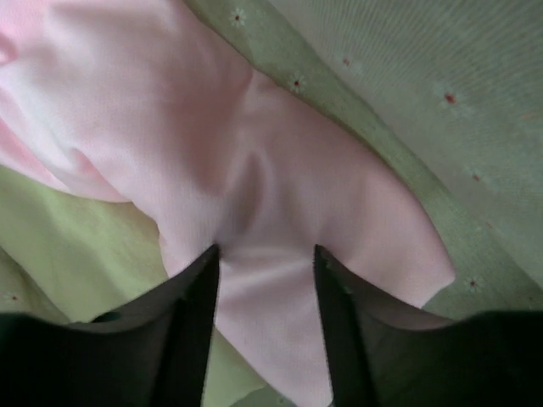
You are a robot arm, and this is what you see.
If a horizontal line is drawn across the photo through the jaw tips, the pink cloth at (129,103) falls above it.
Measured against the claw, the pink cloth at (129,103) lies left.
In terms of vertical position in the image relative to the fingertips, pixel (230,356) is further down.
